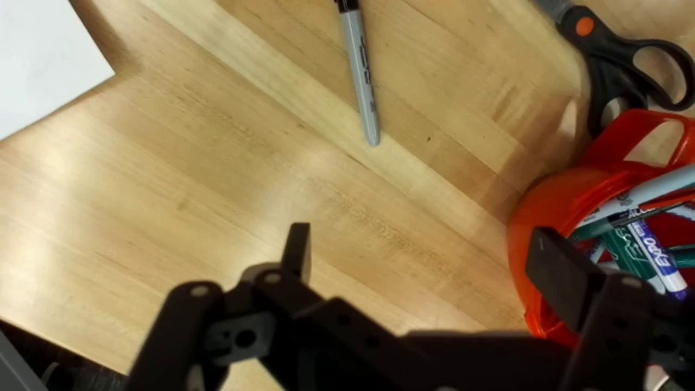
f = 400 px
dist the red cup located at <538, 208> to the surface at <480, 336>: 0.198 meters.
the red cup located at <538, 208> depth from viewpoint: 0.267 meters.
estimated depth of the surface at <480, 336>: 0.095 meters.
